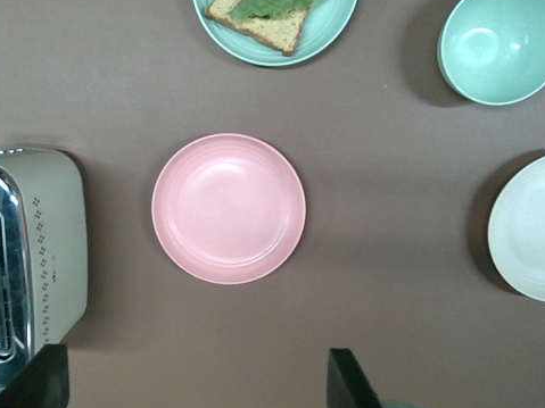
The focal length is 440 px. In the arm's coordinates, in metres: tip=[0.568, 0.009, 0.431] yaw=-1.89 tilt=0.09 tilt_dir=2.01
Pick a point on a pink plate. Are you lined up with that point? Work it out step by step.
Pink plate: pixel (229, 206)
Going straight down, the gripper lands at: (239, 204)
Offset right in the picture ≈ -0.014 m
Offset up in the picture ≈ -0.002 m
Picture right, in the arm's axes = (cos(yaw), sin(yaw)) = (cos(-1.89), sin(-1.89)) = (-0.314, -0.949)
Picture up, in the arm's axes = (-sin(yaw), cos(yaw)) = (0.949, -0.314)
Move = offset right * picture right + offset up * picture up = -0.014 * (-0.314, -0.949) + (-0.002) * (0.949, -0.314) = (0.002, 0.014) m
New position = tip + move = (0.568, 0.009) + (0.002, 0.014) = (0.570, 0.023) m
Length of the move = sqrt(0.002^2 + 0.014^2) = 0.014 m
Lined up (within 0.02 m)? 0.014 < 0.02, so yes
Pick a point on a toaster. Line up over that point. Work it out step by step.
Toaster: pixel (3, 209)
Going straight down, the gripper lands at: (239, 204)
Offset right in the picture ≈ -0.221 m
Offset up in the picture ≈ 0.025 m
Picture right, in the arm's axes = (cos(yaw), sin(yaw)) = (cos(-1.89), sin(-1.89)) = (-0.314, -0.949)
Picture up, in the arm's axes = (-sin(yaw), cos(yaw)) = (0.949, -0.314)
Move = offset right * picture right + offset up * picture up = -0.221 * (-0.314, -0.949) + 0.025 * (0.949, -0.314) = (0.093, 0.202) m
New position = tip + move = (0.568, 0.009) + (0.093, 0.202) = (0.661, 0.211) m
Length of the move = sqrt(0.093^2 + 0.202^2) = 0.222 m
Lined up to begin with (within 0.02 m)? 0.222 >= 0.02, so no
